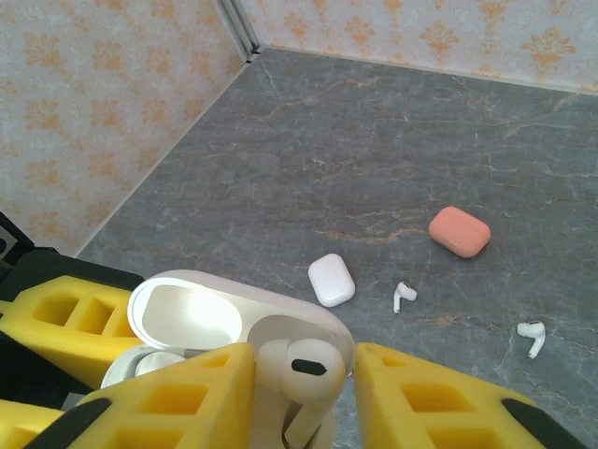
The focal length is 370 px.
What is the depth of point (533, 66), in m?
0.488
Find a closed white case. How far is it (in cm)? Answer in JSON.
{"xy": [331, 279], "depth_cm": 41.3}
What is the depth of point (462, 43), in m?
0.523
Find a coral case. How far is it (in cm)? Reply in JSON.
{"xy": [460, 231], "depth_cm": 39.1}
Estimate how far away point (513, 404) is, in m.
0.061
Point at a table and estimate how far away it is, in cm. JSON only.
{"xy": [392, 140], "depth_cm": 51.3}
